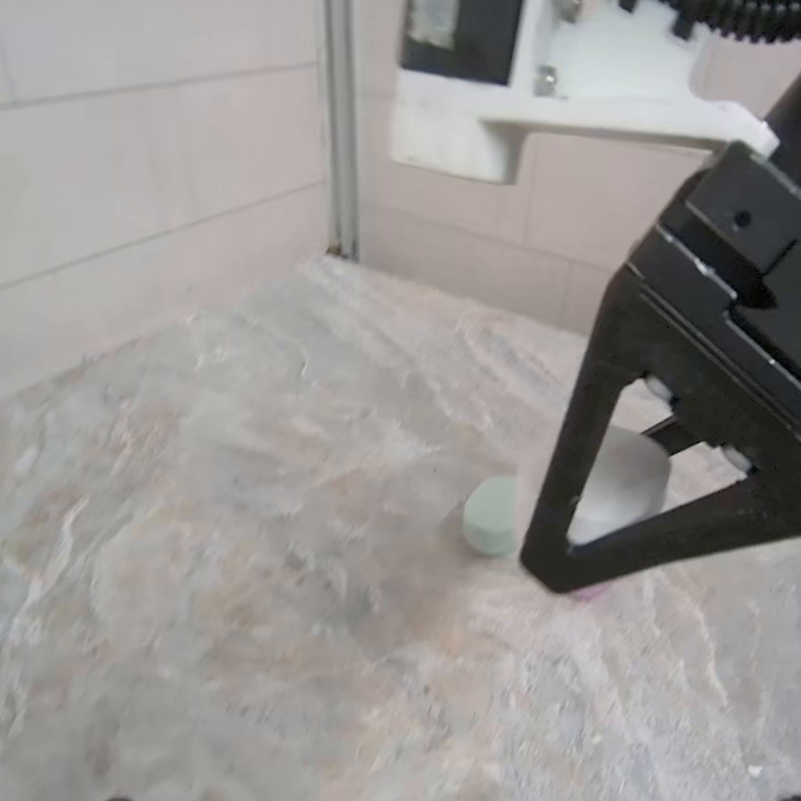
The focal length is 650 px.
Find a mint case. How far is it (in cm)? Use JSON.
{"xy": [488, 522], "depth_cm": 43.5}
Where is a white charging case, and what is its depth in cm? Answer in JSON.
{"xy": [624, 487], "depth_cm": 17.8}
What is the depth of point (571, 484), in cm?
16.8
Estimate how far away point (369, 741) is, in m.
0.319
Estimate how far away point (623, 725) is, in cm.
33.4
